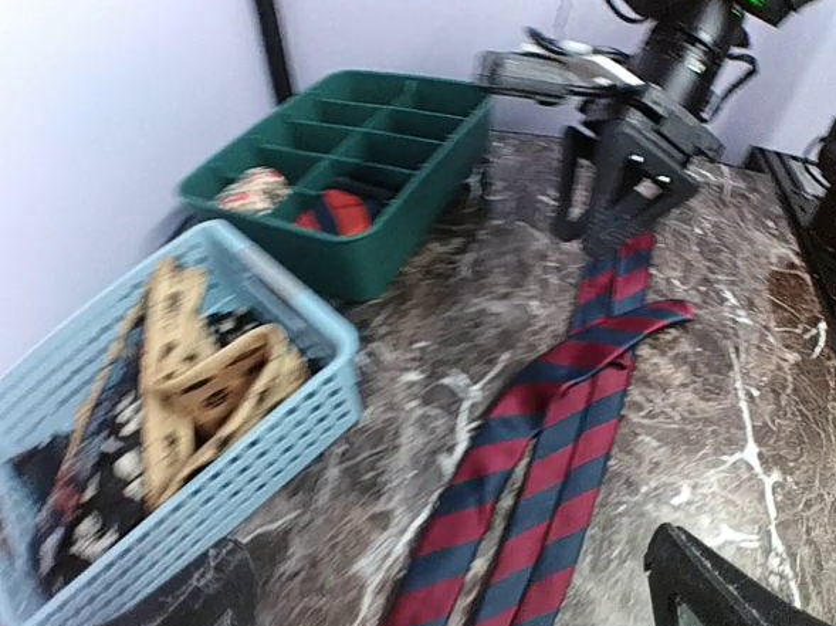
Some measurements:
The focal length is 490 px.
Looking down the gripper's axis, how far ahead of the tips is the navy-and-red striped fabric necktie at (x=562, y=402)? Report lengths in mm. Return JSON.
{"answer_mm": 230}

Is the basket at (x=43, y=392) found on the right side of the jaws from the camera's view? Return JSON.
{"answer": false}

Left or right of the gripper: the navy-and-red striped fabric necktie at (x=562, y=402)? Return JSON.
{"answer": "right"}

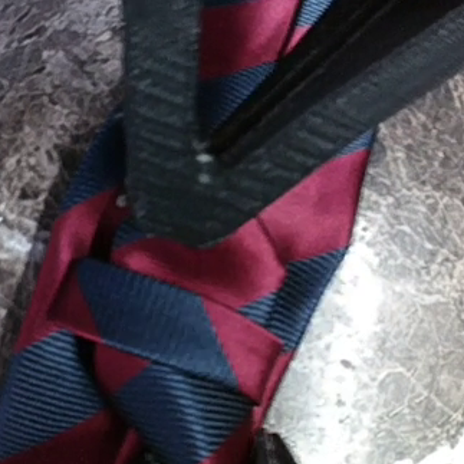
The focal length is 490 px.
Is the navy-and-red striped fabric necktie at (x=155, y=344) found on the right side of the jaws from the camera's view? Return JSON.
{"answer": false}

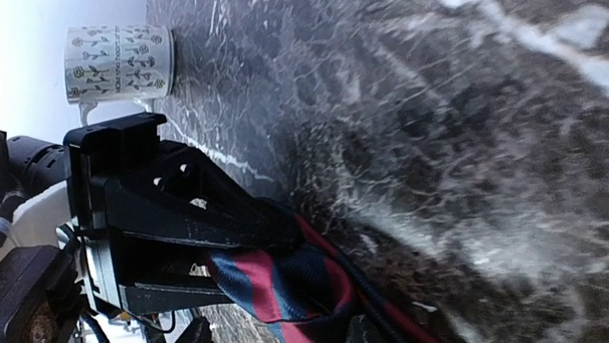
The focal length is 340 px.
Is the flowered mug at (x=114, y=62) found on the right side of the jaws from the camera's view? Return JSON.
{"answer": false}

